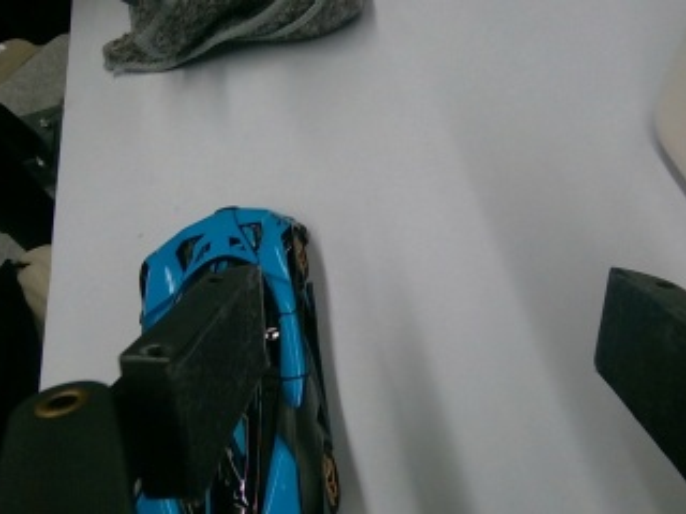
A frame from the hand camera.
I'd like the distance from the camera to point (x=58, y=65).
About 1546mm.
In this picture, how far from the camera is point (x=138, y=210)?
About 250mm.
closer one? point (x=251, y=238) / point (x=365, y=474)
Point (x=365, y=474).
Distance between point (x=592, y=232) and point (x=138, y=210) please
About 220mm.
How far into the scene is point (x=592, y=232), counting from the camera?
About 190mm.
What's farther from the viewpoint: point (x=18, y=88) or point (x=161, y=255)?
Point (x=18, y=88).
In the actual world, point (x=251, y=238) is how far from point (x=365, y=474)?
About 104mm.
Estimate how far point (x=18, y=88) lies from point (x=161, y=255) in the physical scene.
About 1691mm.
